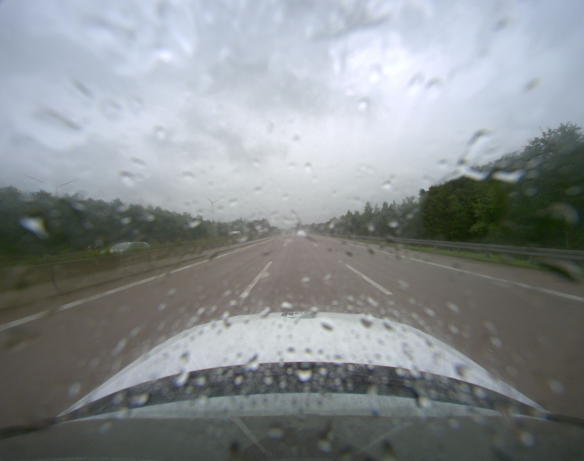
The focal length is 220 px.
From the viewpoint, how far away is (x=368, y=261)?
35.2ft

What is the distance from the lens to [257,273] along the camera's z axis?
801 cm

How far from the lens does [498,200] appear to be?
83.9 ft

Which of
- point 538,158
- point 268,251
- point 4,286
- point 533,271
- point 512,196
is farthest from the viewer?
point 512,196

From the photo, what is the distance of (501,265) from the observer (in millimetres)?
9249

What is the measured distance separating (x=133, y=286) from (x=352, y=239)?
32066 millimetres

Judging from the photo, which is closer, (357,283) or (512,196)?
(357,283)

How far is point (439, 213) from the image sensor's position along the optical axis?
35716 millimetres

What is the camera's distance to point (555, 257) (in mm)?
7970

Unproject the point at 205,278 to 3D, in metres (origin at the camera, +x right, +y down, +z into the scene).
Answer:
(-3.03, 1.61, 7.26)

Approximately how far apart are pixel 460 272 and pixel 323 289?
18.2 feet

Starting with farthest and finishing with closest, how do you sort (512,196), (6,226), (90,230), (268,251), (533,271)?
(90,230) → (6,226) → (512,196) → (268,251) → (533,271)

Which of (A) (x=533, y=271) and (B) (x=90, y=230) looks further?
(B) (x=90, y=230)

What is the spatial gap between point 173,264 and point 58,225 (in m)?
59.4

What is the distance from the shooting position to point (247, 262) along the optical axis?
10.9 meters

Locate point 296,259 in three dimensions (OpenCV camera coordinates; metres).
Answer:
(0.04, 1.62, 11.81)

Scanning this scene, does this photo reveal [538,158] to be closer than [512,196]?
Yes

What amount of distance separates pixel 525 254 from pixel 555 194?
17267 mm

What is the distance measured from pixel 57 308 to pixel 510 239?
32360mm

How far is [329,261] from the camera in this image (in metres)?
10.9

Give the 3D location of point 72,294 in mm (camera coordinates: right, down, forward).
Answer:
(-5706, 1645, 5570)

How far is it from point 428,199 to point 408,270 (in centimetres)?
3976

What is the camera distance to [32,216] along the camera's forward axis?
43844 mm
